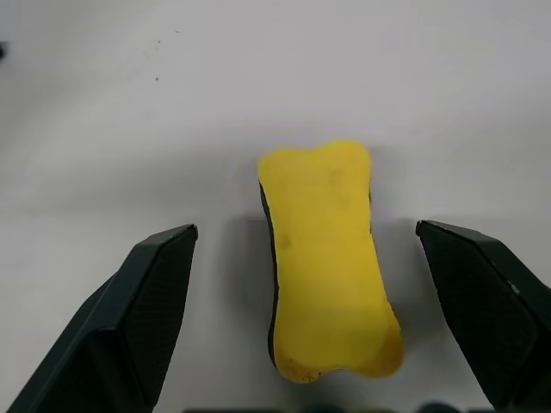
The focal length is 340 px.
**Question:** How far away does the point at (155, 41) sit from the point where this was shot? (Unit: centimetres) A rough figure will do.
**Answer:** around 17 cm

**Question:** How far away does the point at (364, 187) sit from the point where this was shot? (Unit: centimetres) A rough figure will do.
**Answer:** around 10 cm

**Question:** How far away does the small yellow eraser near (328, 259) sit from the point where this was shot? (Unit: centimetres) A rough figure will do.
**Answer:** around 10 cm

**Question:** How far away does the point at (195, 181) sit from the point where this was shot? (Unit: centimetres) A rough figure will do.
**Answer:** around 13 cm

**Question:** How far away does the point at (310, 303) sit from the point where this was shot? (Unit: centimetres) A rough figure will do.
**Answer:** around 9 cm

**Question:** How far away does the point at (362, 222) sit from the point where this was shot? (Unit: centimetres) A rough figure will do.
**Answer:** around 10 cm

